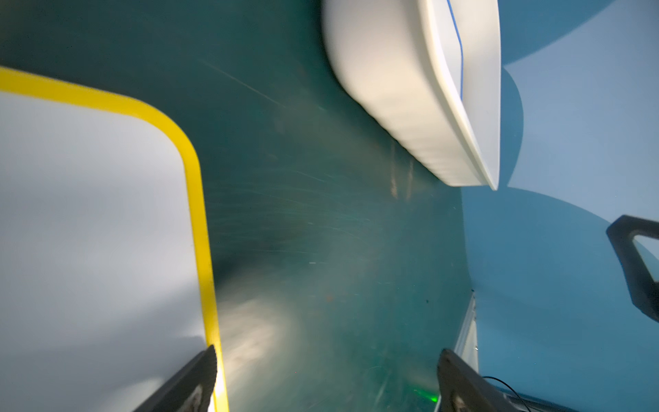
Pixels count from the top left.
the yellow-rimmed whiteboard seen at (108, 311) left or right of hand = Left.
